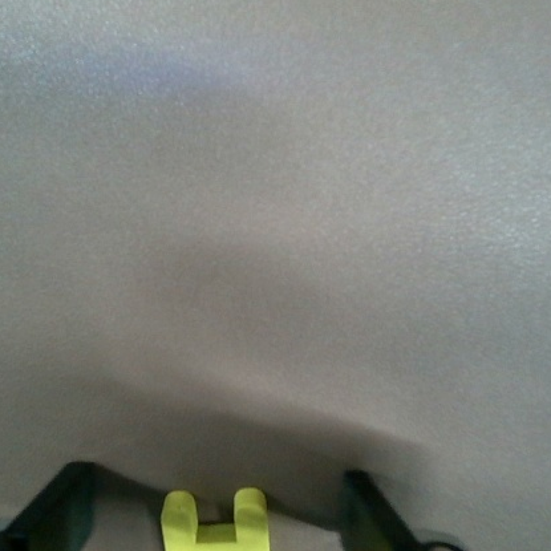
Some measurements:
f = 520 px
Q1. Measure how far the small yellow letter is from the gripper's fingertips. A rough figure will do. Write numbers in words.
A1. Three centimetres

